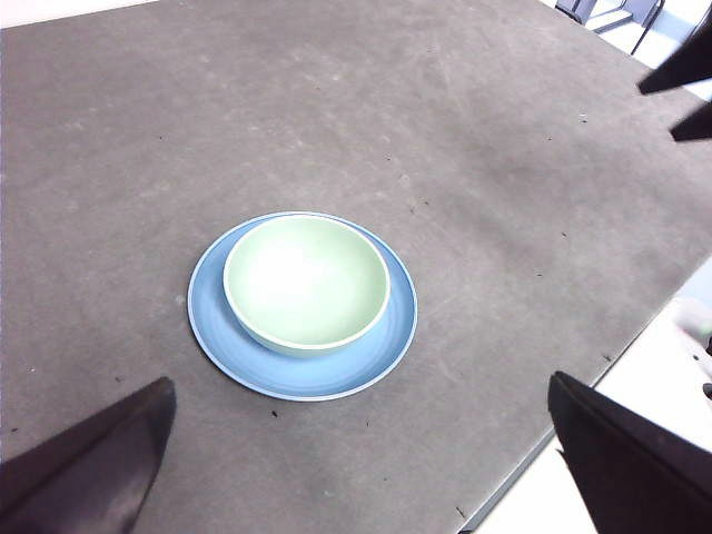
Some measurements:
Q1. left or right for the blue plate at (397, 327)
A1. right

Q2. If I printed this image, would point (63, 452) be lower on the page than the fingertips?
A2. yes

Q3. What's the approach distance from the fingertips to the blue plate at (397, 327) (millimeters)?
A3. 307

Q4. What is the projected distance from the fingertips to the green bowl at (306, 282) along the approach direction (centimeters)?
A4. 34.0

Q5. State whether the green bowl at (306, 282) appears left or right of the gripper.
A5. left

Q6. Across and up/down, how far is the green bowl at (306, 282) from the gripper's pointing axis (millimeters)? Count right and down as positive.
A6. (-56, 110)

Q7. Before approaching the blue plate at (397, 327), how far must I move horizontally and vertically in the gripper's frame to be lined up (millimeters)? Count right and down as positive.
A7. (29, 142)

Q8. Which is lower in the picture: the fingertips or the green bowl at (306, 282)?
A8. the fingertips

